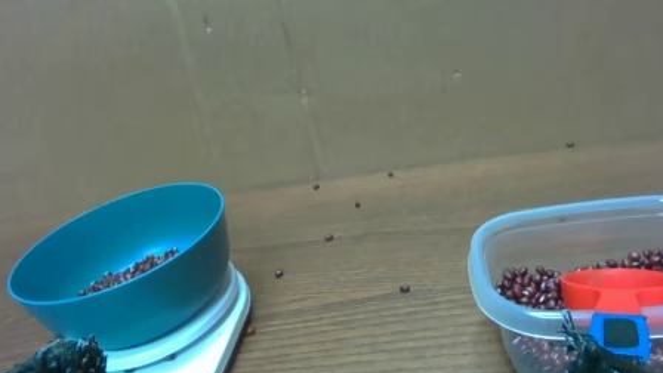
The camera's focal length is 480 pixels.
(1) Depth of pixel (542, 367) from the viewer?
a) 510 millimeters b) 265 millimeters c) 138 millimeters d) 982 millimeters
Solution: b)
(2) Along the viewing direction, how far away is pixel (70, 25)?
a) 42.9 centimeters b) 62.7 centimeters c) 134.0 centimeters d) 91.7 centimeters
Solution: b)
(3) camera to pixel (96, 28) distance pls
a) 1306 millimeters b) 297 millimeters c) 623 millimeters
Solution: c)
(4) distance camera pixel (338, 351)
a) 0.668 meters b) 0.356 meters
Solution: b)
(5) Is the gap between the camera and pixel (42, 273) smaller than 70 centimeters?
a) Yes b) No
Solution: a)
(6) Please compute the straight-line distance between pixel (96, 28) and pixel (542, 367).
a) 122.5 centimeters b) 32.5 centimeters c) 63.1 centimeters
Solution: c)
